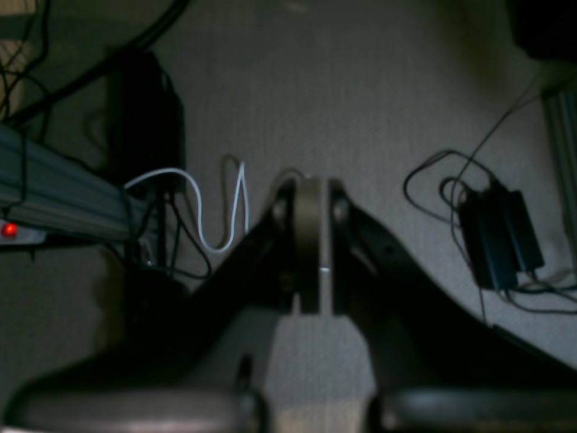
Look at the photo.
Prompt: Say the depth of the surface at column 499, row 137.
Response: Approximately 78.2 centimetres

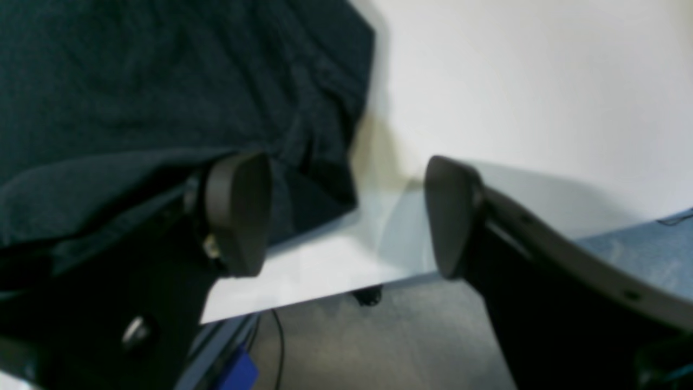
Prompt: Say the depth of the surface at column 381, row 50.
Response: Approximately 10.8 centimetres

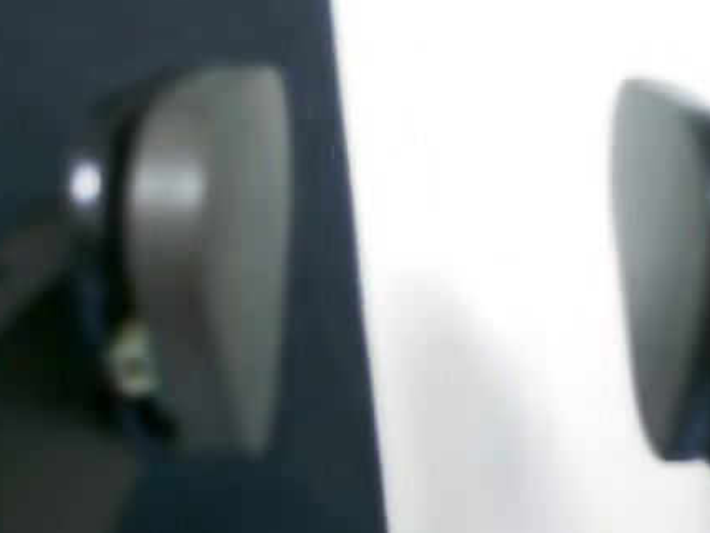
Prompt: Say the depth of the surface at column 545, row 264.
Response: Approximately 17.9 centimetres

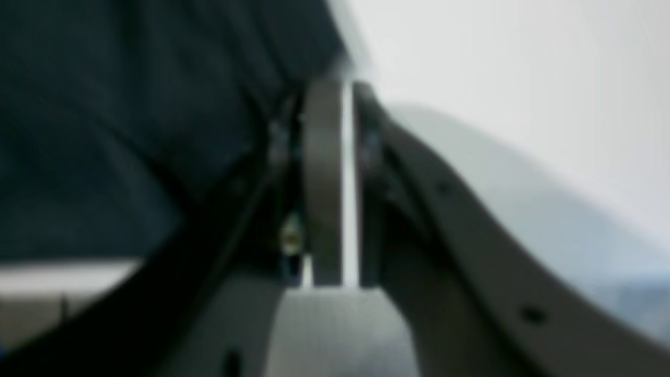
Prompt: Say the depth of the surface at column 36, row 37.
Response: Approximately 12.5 centimetres

